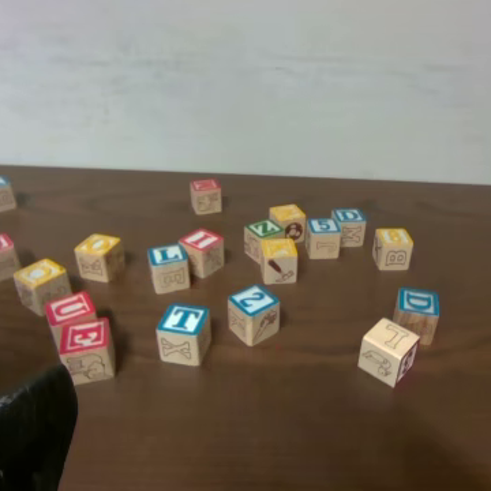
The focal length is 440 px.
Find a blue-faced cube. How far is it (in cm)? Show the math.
Pixel: (416, 313)
Opposite edges: (396, 311), (437, 320)
Size in pixels = sqrt((437 - 396)**2 + (320 - 311)**2) = 42 px
Physical size ~ 3.2 cm
Distance from the camera = focal length * physical size / size in pixels = 440 * 3.2 / 42 = 33.5 cm
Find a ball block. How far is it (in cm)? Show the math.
Pixel: (183, 326)
Opposite edges: (184, 304), (184, 363)
Size in pixels = 363 - 304 = 59 px
Physical size ~ 4.1 cm
Distance from the camera = focal length * physical size / size in pixels = 440 * 4.1 / 59 = 30.6 cm
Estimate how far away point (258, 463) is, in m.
0.26
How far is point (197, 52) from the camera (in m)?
0.54
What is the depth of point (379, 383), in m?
0.31
